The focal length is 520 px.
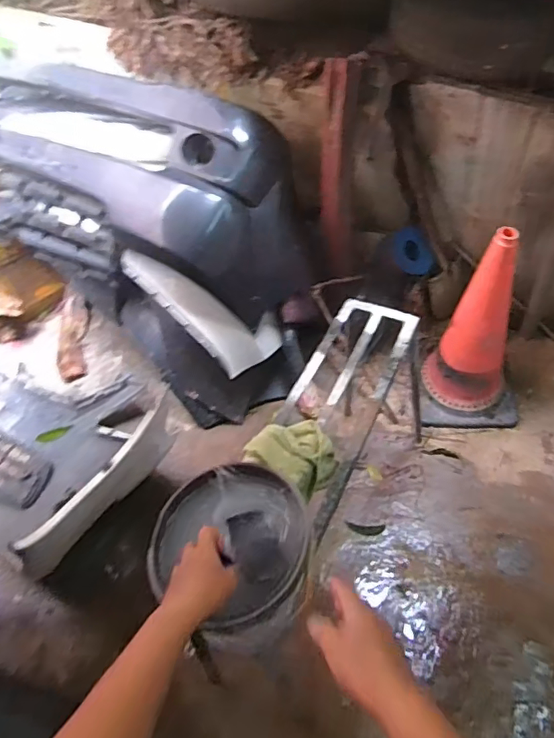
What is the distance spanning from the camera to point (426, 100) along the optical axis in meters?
1.649

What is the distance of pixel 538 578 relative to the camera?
5.286 feet

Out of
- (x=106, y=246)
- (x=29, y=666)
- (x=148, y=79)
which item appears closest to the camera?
(x=29, y=666)

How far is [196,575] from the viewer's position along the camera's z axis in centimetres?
70.4

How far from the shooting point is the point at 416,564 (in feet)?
5.300

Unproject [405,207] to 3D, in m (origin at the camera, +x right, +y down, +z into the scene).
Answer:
(0.502, -0.634, 1.883)

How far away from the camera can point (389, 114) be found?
175.0 cm

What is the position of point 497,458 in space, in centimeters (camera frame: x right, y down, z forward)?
(75.2, 28.5, 174.1)

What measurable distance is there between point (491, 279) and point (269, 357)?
2.646 ft

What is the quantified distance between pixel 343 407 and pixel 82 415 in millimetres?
907

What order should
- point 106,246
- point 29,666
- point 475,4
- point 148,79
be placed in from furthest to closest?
point 148,79 > point 106,246 > point 29,666 > point 475,4

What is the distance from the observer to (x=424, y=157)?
1.807m

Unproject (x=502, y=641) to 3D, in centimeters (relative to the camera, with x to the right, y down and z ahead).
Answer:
(63.0, 71.9, 149.8)

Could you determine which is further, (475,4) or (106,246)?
(106,246)

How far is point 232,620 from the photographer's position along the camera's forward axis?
776 millimetres

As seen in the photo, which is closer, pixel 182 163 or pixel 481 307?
pixel 481 307

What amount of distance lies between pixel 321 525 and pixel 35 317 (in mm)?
1775

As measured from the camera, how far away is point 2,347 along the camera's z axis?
7.814ft

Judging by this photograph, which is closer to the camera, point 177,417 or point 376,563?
point 376,563

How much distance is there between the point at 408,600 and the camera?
1567 millimetres

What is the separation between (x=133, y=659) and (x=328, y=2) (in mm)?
2170

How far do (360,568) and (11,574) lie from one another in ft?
3.126

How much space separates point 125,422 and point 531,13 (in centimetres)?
185.2
